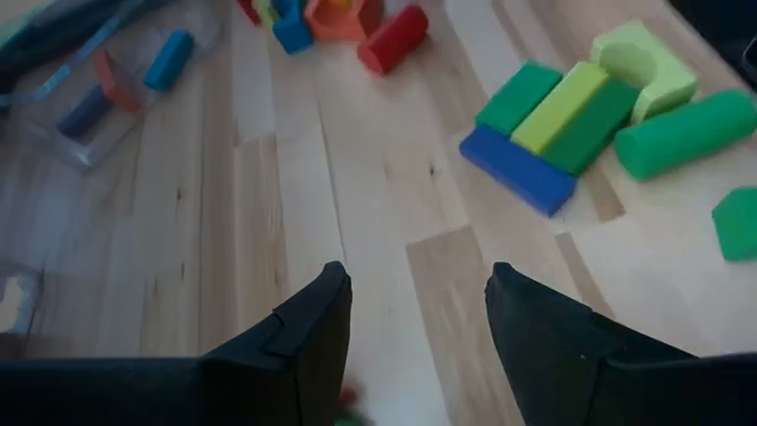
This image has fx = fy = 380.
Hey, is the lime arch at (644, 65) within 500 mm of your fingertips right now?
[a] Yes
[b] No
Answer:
a
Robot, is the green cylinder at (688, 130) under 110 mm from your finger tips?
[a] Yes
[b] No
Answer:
b
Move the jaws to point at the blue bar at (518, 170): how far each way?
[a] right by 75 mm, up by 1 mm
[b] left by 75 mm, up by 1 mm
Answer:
a
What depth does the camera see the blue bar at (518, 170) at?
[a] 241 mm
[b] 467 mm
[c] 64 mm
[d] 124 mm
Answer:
a
